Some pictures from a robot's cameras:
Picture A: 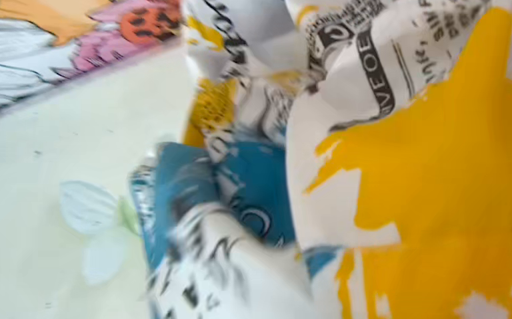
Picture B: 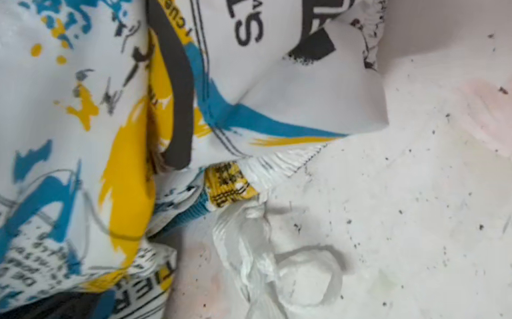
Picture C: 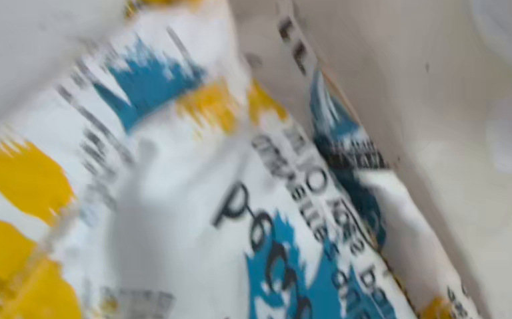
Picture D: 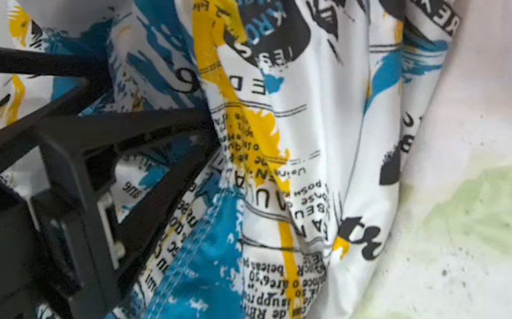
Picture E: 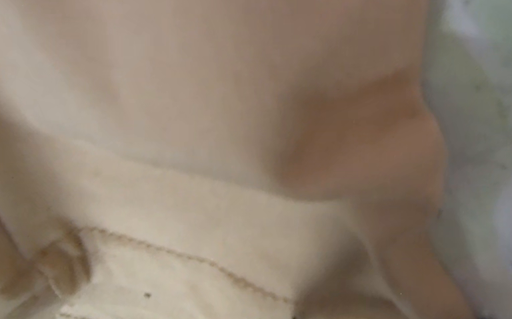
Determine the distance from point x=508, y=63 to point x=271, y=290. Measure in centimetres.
About 7.3 cm
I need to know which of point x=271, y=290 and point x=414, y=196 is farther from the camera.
Point x=271, y=290
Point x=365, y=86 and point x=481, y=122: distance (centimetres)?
About 1.9 cm
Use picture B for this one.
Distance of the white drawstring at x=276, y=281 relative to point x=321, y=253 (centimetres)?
About 2.8 cm
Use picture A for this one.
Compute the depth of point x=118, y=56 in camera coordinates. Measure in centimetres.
About 44.1 cm
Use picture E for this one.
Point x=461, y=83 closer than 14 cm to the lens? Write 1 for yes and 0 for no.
1
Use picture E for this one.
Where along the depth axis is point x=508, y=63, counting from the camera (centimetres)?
About 5.6 cm
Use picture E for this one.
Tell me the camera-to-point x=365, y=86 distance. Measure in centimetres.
About 6.5 cm
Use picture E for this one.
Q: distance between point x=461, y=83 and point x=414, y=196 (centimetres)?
About 2.0 cm
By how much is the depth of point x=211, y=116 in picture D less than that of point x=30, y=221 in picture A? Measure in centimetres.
23.5 cm
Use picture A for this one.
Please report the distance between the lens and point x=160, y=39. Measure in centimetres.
About 42.7 cm
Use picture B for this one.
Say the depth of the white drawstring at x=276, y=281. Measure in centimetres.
About 23.0 cm
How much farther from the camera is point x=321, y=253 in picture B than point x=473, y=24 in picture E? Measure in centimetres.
15.9 cm
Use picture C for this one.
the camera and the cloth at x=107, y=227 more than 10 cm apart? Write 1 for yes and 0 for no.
1
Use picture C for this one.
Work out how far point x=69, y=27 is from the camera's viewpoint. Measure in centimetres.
About 22.0 cm
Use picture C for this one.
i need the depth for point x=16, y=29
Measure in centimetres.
About 23.1 cm
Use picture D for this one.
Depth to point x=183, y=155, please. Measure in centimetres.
About 20.5 cm
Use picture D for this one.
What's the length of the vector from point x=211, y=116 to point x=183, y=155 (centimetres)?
About 1.9 cm
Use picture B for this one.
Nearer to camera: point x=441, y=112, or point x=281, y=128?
Point x=281, y=128
